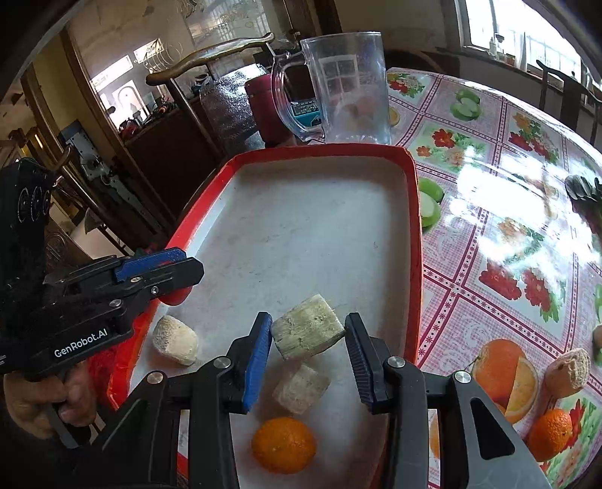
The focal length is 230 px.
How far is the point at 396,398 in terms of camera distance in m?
0.06

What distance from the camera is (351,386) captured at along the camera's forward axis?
119mm

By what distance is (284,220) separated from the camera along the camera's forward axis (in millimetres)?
210

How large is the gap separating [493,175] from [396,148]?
126 mm

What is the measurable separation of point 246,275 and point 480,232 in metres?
0.20

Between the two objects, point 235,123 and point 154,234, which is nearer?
point 235,123

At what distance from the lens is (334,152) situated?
0.747 feet

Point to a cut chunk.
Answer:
[568,372]

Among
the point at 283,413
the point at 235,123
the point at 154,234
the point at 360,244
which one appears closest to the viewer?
the point at 283,413

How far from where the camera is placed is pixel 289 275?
0.574 feet

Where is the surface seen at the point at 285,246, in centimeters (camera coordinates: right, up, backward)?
(-1.8, 1.1, -19.3)

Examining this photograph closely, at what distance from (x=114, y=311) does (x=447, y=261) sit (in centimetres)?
20.9

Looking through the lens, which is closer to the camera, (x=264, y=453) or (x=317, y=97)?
(x=264, y=453)

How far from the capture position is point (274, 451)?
8.2 centimetres

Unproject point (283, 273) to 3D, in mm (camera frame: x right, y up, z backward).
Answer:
(-18, -11, -177)

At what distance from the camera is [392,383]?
0.07m

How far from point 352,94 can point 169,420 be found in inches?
10.70

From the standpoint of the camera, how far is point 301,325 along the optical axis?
0.364ft
